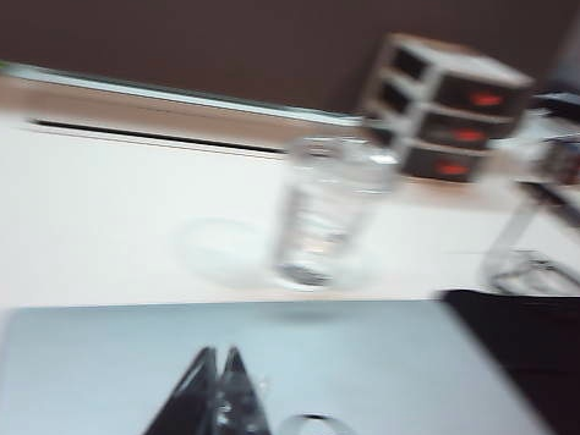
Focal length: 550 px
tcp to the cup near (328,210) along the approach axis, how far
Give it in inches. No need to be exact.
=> 11 inches
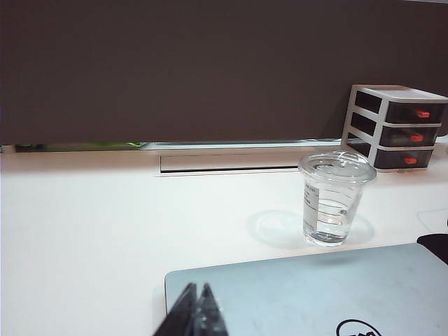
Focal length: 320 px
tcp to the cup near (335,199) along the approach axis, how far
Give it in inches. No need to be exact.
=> 10 inches
